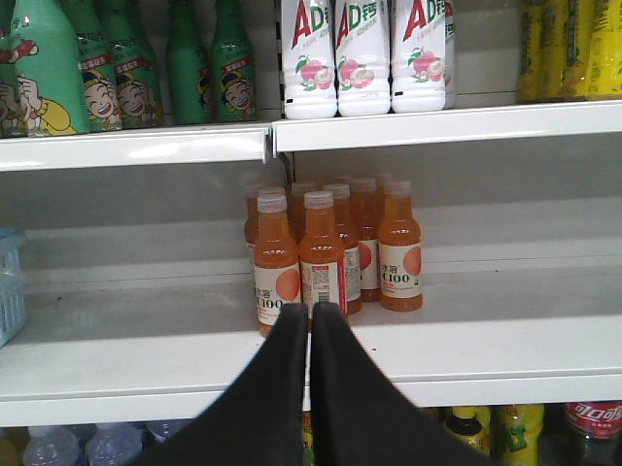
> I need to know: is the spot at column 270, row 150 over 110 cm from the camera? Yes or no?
No.
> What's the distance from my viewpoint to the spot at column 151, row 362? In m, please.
0.625 m.
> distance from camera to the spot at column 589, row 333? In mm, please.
630 mm.
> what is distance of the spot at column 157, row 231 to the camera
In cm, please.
87.2 cm.
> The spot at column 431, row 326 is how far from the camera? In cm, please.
67.4 cm.
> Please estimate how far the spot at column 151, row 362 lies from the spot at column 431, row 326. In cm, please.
38.1 cm.
